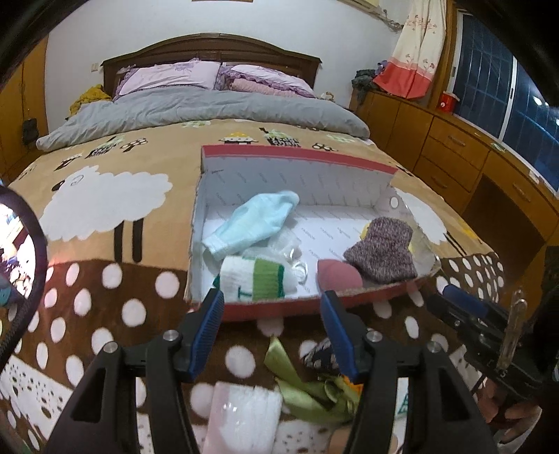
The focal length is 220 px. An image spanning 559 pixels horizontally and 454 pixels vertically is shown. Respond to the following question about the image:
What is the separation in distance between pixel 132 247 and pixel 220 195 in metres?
0.132

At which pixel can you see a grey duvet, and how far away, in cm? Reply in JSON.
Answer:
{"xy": [210, 108], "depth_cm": 72.5}

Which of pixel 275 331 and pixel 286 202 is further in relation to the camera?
pixel 286 202

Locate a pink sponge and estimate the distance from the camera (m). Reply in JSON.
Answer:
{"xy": [337, 276], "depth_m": 0.194}

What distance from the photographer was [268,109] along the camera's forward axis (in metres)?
0.775

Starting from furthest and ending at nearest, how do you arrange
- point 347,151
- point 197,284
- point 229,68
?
1. point 229,68
2. point 347,151
3. point 197,284

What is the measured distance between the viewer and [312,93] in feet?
4.319

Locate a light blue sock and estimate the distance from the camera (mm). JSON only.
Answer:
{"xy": [255, 220], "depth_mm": 226}

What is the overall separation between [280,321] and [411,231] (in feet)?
0.553

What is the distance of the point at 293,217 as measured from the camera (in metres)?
0.287

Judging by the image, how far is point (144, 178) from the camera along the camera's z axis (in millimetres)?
343

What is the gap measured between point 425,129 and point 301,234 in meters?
1.593

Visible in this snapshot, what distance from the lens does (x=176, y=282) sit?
20.1 centimetres

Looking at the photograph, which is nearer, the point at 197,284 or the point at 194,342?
the point at 194,342

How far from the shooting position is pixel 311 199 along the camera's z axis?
307mm

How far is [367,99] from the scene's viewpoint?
1.625 meters

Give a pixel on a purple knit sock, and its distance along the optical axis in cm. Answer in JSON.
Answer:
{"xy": [383, 248], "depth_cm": 19.9}

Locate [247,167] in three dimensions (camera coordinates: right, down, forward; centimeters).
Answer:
(-2.8, -8.6, 24.7)

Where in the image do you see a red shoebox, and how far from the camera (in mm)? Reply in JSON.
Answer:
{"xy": [280, 309], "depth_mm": 171}

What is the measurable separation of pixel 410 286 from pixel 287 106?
87.0 centimetres

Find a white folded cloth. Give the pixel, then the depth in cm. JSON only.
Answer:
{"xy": [245, 416], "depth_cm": 11.3}

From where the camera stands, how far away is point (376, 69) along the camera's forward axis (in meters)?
1.515

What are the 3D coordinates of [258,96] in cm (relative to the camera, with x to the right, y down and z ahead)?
(-5.4, -63.9, 81.1)
